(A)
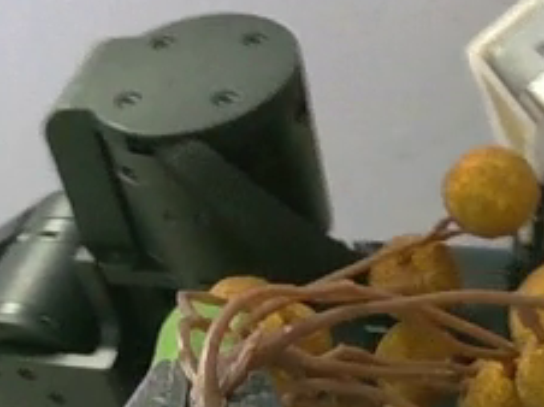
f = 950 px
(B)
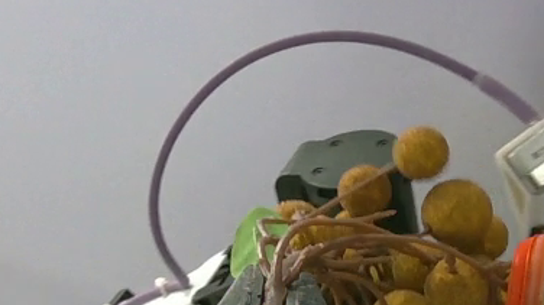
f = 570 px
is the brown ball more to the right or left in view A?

Right.

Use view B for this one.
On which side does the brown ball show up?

Right.

